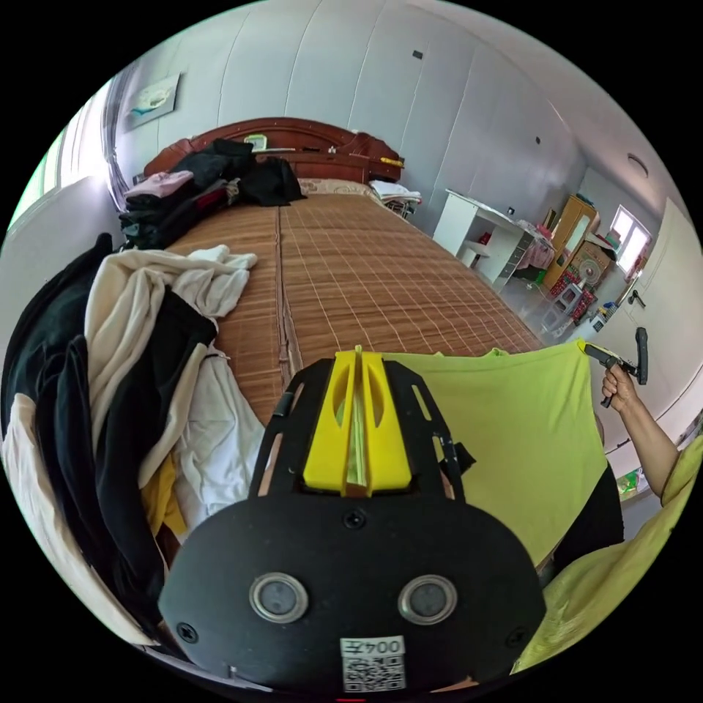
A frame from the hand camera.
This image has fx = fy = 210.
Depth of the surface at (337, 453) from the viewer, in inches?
2.7 in
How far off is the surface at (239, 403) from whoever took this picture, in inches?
10.6 in
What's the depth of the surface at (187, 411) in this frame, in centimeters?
20.5 cm
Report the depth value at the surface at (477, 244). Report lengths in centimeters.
203.9 cm
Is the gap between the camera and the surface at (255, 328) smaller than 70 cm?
yes
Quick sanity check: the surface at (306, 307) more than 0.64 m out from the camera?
no
